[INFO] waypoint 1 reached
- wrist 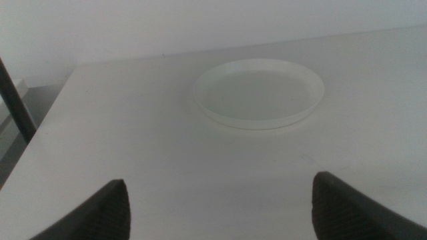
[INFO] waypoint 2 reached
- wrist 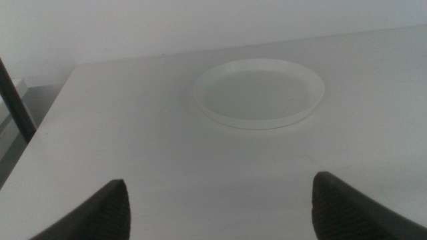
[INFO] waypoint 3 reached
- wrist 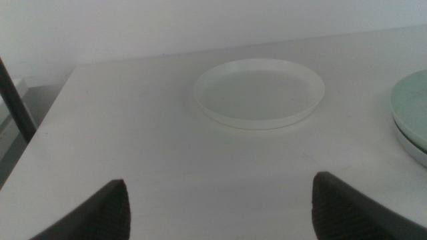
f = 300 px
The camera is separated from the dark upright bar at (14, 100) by 40.2 cm.
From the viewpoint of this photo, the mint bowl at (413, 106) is 39.0 cm away.
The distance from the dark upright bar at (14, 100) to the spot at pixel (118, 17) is 24.5 cm.
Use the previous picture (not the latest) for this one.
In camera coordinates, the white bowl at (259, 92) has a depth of 45.3 cm.
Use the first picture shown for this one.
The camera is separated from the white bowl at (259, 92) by 45.4 cm.
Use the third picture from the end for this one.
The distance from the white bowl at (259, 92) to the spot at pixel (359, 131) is 15.1 cm.
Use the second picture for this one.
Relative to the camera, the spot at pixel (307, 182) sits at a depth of 30.3 cm.
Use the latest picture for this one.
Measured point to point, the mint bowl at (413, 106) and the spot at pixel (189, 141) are 29.1 cm apart.
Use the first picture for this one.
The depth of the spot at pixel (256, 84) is 47.6 cm.
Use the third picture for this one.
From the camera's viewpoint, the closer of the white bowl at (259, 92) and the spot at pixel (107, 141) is the spot at pixel (107, 141).
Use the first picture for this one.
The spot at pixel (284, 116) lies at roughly 39.6 cm from the camera.
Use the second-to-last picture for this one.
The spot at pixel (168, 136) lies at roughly 38.8 cm from the camera.
